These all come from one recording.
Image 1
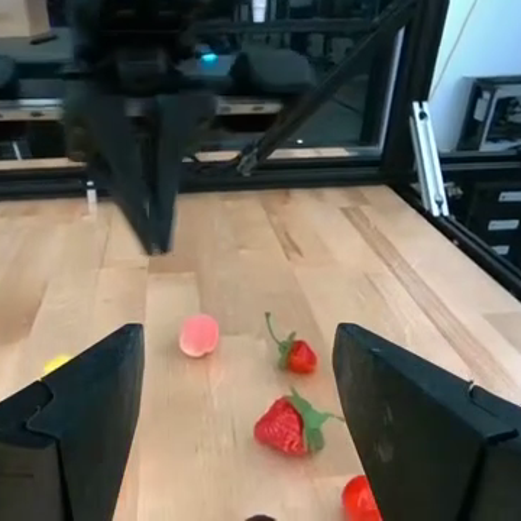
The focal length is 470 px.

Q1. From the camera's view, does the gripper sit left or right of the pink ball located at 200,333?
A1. Right

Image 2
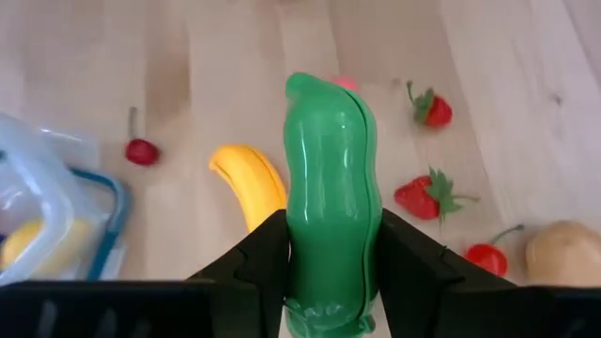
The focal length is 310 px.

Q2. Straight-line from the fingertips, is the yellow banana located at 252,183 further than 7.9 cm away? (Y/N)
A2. Y

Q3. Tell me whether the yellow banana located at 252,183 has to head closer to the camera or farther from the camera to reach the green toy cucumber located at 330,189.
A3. Closer

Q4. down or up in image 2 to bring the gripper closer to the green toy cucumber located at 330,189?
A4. Up

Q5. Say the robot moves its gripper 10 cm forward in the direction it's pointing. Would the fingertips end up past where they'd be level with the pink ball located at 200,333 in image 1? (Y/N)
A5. N

